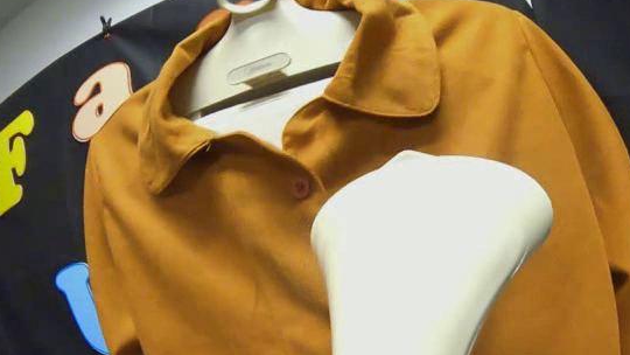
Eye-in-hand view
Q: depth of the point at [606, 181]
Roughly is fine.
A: 0.20 meters
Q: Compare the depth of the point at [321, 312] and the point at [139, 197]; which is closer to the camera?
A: the point at [321, 312]
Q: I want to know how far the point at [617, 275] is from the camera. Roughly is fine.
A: 0.19 meters
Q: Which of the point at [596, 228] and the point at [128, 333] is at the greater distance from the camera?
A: the point at [128, 333]
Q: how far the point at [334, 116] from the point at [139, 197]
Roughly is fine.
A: 0.17 meters
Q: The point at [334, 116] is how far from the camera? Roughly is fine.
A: 0.24 meters
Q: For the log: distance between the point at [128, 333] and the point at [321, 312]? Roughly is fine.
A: 0.18 meters
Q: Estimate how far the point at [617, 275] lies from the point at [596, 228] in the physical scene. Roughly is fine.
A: 0.04 meters
